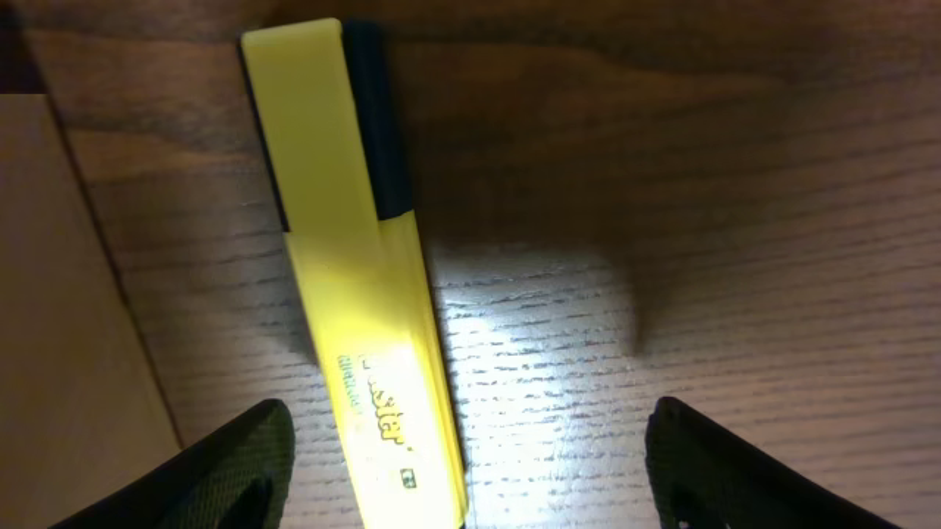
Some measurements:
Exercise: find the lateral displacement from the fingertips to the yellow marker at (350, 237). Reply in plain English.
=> The arm's lateral step to align the jaws with the yellow marker at (350, 237) is 2.0 cm to the left.
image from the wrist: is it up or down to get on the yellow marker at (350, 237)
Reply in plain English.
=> To aim directly at the yellow marker at (350, 237), the end effector must shift, in its own camera frame, up.
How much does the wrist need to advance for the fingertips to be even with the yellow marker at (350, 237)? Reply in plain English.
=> The fingertips would draw even with the yellow marker at (350, 237) after a forward move of 0.7 cm.
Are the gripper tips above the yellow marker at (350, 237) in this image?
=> No.
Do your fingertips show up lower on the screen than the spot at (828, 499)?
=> No.
